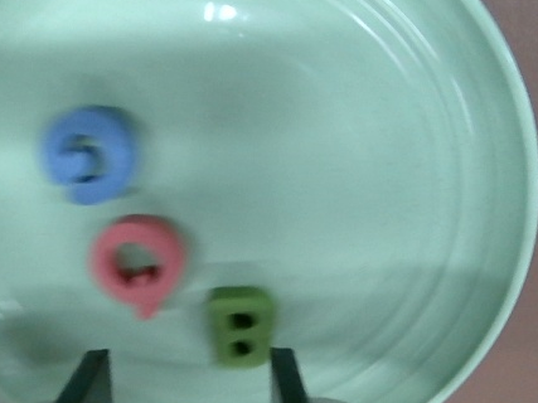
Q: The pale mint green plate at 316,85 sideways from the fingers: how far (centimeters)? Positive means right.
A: +4.0
